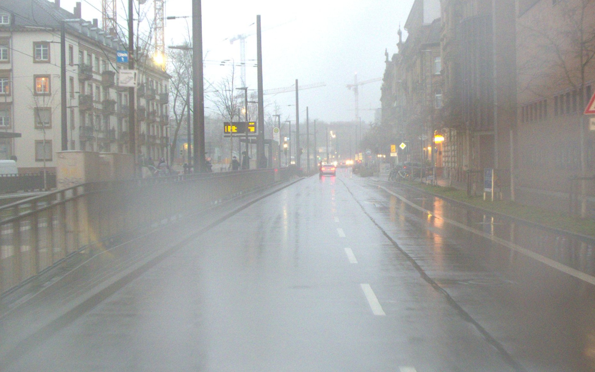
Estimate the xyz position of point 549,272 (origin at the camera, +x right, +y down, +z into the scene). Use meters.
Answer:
(5.96, 2.03, 26.13)

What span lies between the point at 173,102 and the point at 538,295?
35.9 feet

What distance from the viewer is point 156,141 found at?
19713mm

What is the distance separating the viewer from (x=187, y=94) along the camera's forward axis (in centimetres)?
1979

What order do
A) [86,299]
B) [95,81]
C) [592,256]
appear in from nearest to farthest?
[86,299] → [95,81] → [592,256]

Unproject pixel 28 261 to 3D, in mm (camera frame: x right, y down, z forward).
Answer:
(-2730, 758, 11218)

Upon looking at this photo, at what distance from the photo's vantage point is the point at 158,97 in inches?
777

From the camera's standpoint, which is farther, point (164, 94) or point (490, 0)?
point (490, 0)

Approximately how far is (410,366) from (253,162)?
45883mm

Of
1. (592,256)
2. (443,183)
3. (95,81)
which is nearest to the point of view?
(95,81)

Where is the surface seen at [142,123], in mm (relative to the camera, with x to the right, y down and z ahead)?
(-2773, -1108, 19764)

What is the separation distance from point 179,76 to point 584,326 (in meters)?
12.1

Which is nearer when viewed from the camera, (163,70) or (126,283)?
(126,283)

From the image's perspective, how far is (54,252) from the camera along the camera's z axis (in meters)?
12.4

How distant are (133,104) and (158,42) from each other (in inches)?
46.6

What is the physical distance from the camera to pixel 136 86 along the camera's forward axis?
64.6 feet

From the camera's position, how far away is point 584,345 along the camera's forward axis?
2608 cm

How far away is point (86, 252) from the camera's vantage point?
45.7 ft

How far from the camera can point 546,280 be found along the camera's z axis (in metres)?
26.3

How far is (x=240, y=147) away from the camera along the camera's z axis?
156 feet

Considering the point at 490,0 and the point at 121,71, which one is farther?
the point at 490,0

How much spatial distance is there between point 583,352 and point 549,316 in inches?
46.2

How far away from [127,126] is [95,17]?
2.00 metres
